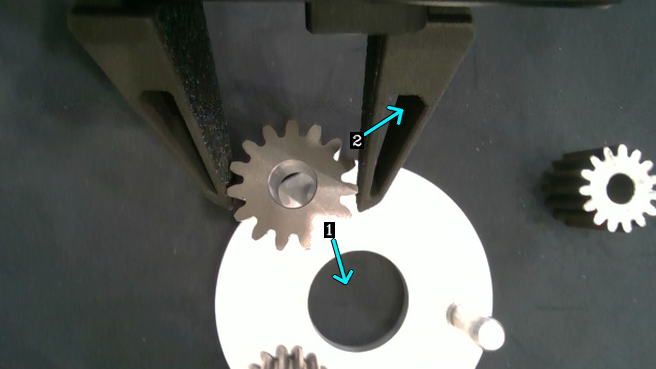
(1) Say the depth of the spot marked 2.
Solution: About 8.9 centimetres.
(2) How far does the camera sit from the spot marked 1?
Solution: Looks like 17.8 centimetres.
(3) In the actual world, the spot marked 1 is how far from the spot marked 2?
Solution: About 11.3 centimetres, straight-line.
